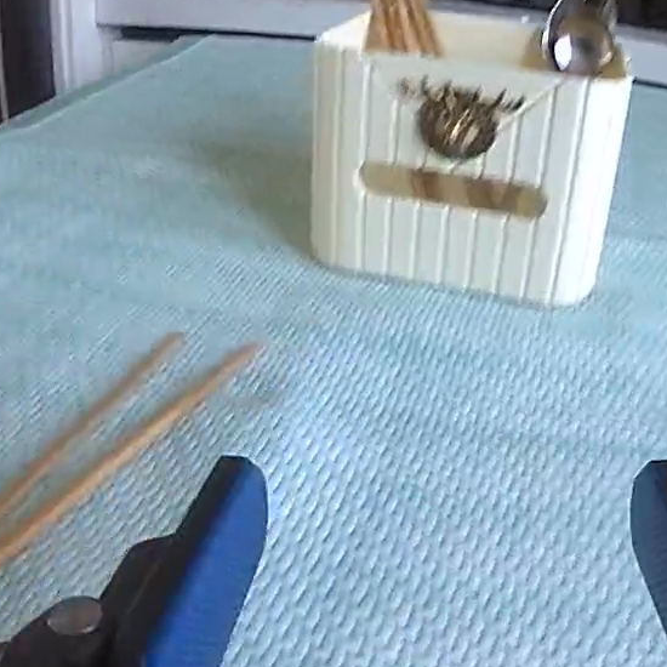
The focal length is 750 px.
[request] Which way must the cream utensil holder at pixel x=467, y=167 move to be centred horizontally in the photo, right or left? Format: JSON
[reply] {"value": "left"}
[request] Is the cream utensil holder at pixel x=467, y=167 less broad than 40 cm? Format: JSON
[reply] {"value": true}
